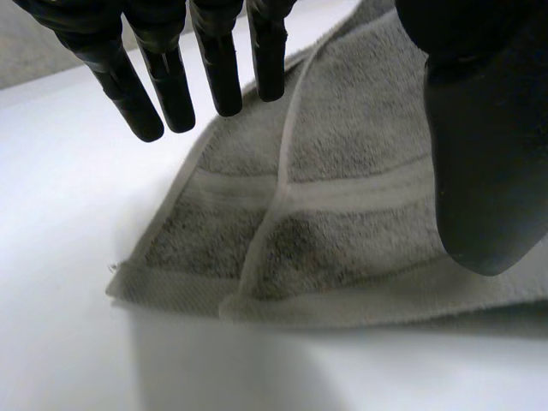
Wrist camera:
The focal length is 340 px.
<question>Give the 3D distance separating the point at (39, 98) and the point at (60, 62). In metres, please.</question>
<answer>0.153</answer>
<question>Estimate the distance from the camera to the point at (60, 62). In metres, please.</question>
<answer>0.614</answer>
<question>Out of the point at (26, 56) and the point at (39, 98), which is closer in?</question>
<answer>point at (39, 98)</answer>
